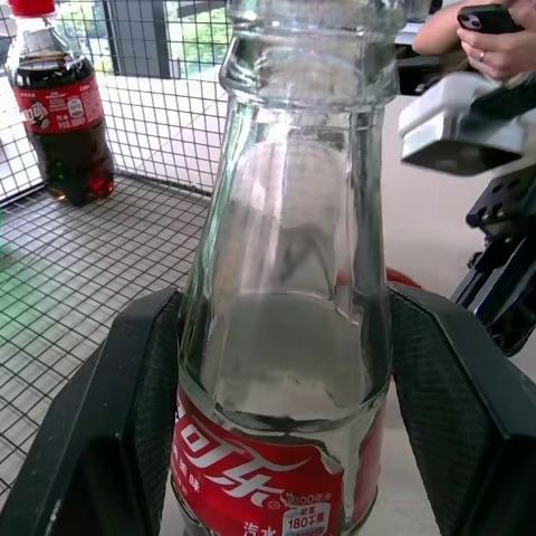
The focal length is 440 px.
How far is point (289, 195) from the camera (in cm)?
8.1
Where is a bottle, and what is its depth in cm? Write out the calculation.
Position in the image: (53, 78)
Edges: (22, 110), (96, 85)
Size in the image = sqrt((96 - 22)**2 + (110 - 85)**2) = 78 px
Real size ~ 5.5 cm
Distance from the camera = focal length * real size / size in the image = 440 * 5.5 / 78 = 31.0 cm
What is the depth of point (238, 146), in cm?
8.2
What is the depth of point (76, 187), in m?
0.356
